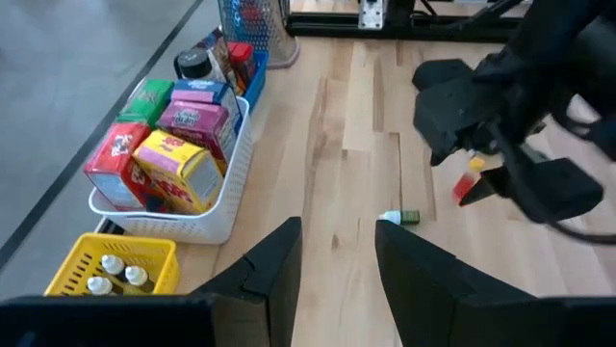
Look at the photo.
1. If you cut the photo in half but wanted to keep the part of the yellow bin seen at <146, 252>, which half would you throw away, right or left?
right
2. Moving sideways, through which edge could the small bottle seen at <411, 218> leave the frame only after the longer trip: right or left?
left
3. Suppose the robot spins its wrist half a turn around the camera's viewing axis. Would the small bottle seen at <411, 218> then appear right or left of the white cap seen at <99, 284>?
left
4. Would taping a card over the right half of the image leave the yellow bin seen at <146, 252> mostly uncovered?
yes
